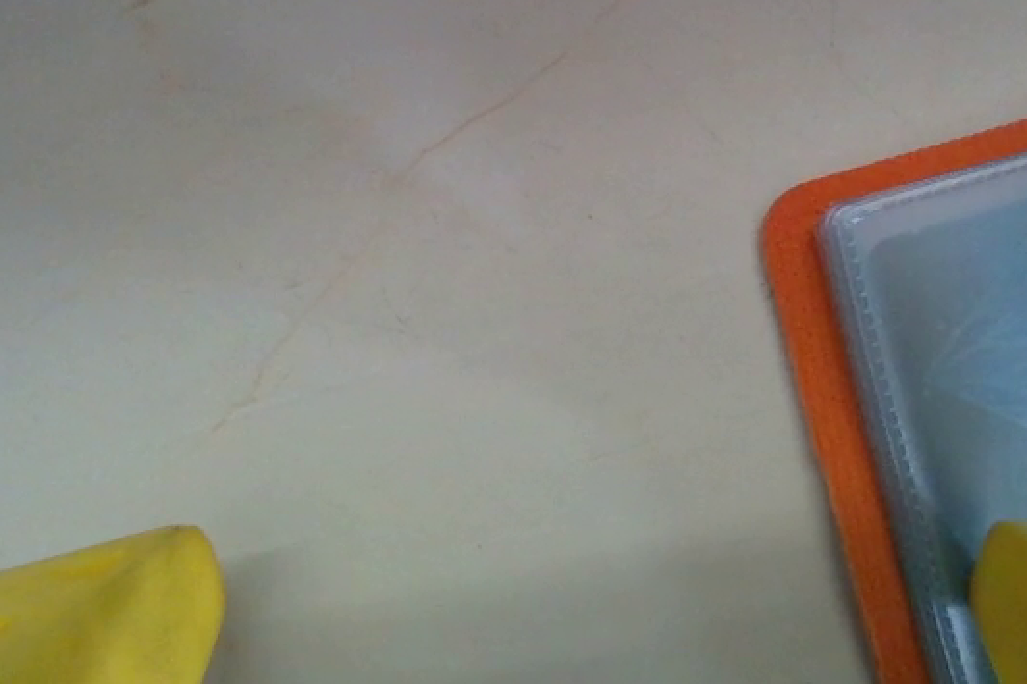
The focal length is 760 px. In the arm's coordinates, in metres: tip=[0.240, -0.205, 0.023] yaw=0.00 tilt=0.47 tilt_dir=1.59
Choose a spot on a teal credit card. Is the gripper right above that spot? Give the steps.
Teal credit card: at (1016, 293)
Where the gripper would land: (596, 539)
Error right in the image ≈ 0.055 m
Error up in the image ≈ 0.033 m
Image right, in the arm's axes = (cos(yaw), sin(yaw)) = (cos(0.00), sin(0.00)) = (1.000, 0.000)
Image up, in the arm's axes = (-sin(yaw), cos(yaw)) = (0.000, 1.000)
Move = error right × image right + error up × image up = 0.055 × (1.000, 0.000) + 0.033 × (0.000, 1.000) = (0.055, 0.033) m
New position = tip + move = (0.240, -0.205) + (0.055, 0.033) = (0.295, -0.172) m
Distance to move = √(0.055² + 0.033²) = 0.064 m
Lined up (within 0.02 m)? 0.064 ≥ 0.02, so no
